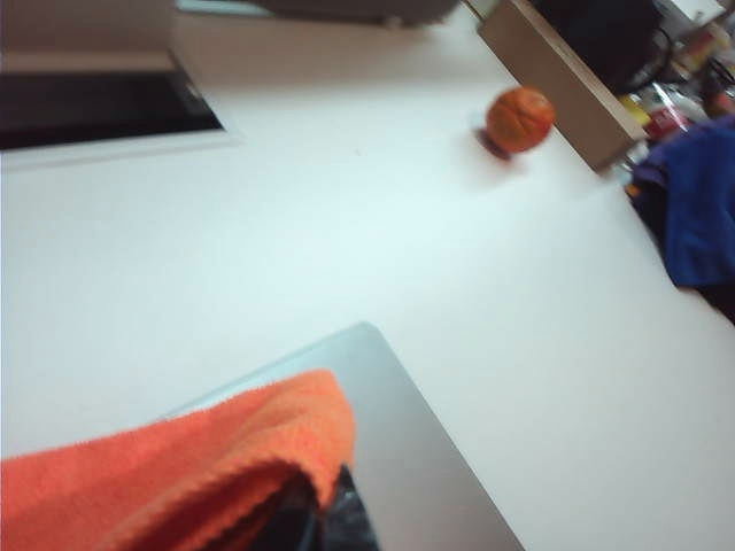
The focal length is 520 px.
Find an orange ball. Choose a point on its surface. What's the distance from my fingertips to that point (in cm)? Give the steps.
Where the fingertips would meet: at (326, 485), depth ≈ 9.5 cm
Orange ball: at (519, 119), depth ≈ 58.9 cm
Ahead = object depth - fingertip depth = 58.9 - 9.5 = 49.4 cm
Right of the fingertips ≈ 16.9 cm
Down from the fingertips ≈ -21.5 cm
Straight-line distance = √(ahead² + right² + down²) = √(49.4² + 16.9² + (-21.5)²) = 56.5 cm
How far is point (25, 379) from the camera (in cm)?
25.3
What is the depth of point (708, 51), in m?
1.54
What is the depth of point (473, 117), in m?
0.65
